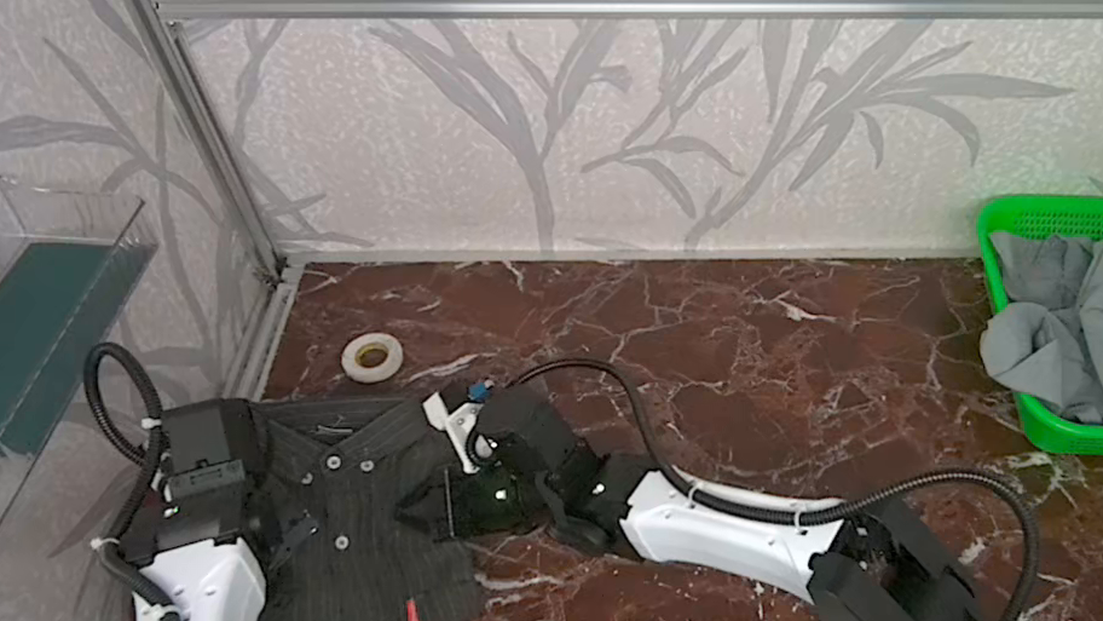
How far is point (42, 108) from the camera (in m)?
0.840
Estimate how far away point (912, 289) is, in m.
1.220
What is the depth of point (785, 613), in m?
0.921
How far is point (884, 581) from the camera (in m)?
0.624
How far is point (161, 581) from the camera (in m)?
0.526
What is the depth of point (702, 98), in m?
1.106
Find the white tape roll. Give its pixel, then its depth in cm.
(375, 356), 113.2 cm
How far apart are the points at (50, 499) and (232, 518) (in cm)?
42.4
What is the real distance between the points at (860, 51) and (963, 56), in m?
0.123
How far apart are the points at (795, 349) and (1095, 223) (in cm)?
44.7
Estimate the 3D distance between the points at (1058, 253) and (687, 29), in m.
0.581
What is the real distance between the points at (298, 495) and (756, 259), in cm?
68.0
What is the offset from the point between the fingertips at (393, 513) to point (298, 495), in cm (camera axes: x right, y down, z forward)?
-8.8, -2.0, -1.2
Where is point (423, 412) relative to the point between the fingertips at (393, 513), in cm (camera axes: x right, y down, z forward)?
3.2, -10.0, -1.2
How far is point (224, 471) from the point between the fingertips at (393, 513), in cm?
25.0
